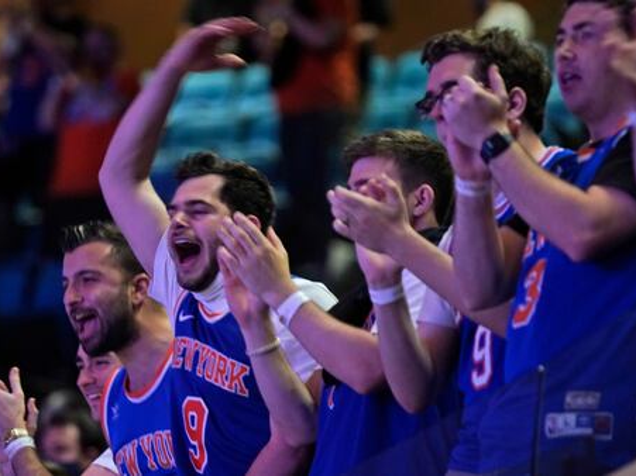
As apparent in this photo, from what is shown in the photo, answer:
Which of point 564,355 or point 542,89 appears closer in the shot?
point 564,355

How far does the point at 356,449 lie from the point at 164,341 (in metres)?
2.43

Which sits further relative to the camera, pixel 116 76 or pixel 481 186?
pixel 116 76

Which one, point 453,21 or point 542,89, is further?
point 453,21

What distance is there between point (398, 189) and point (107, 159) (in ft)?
10.2

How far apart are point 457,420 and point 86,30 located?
38.6 feet

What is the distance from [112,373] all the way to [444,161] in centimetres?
255

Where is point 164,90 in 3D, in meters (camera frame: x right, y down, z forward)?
(-0.45, -0.43, 10.90)

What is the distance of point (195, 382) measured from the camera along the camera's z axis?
10162 mm

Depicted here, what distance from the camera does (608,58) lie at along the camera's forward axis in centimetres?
754

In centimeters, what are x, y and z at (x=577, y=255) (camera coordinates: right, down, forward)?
(50, 3, 730)

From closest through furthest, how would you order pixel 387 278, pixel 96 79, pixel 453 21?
1. pixel 387 278
2. pixel 96 79
3. pixel 453 21

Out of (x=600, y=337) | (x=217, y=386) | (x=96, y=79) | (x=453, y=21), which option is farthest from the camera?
(x=453, y=21)

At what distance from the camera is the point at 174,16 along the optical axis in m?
25.1

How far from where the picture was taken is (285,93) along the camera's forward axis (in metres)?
17.2

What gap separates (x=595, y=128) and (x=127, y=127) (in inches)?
138

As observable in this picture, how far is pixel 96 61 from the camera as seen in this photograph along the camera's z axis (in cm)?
1857

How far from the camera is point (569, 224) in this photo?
722 cm

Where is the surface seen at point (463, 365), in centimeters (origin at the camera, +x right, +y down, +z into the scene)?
(32, 29, 841)

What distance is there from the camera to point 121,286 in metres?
11.2

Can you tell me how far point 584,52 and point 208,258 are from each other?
2.65 metres

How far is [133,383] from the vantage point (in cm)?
1105

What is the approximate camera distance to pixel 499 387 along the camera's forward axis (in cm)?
765
